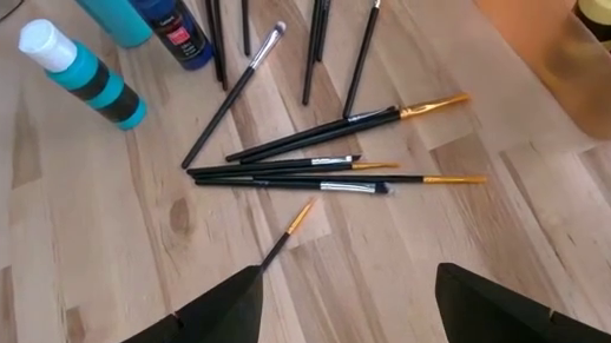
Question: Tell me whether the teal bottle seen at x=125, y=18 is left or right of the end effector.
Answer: left

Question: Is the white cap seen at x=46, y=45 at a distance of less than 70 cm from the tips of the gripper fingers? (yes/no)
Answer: yes

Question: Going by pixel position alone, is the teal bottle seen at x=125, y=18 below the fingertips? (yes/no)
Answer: no

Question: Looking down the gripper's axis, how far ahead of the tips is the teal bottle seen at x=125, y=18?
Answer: 27.8 cm

